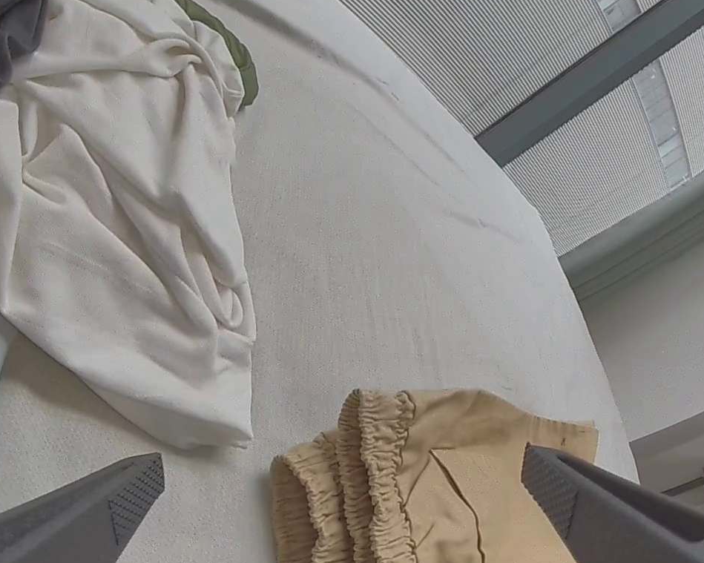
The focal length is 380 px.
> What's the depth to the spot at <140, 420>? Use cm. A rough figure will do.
Around 13 cm.
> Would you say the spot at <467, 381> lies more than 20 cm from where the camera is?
Yes.
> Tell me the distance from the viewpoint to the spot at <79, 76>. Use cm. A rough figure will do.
Around 12 cm.
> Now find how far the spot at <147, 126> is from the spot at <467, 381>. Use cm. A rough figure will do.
Around 32 cm.
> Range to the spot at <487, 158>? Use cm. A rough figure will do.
Around 120 cm.
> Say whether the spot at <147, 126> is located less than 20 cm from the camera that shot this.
Yes.
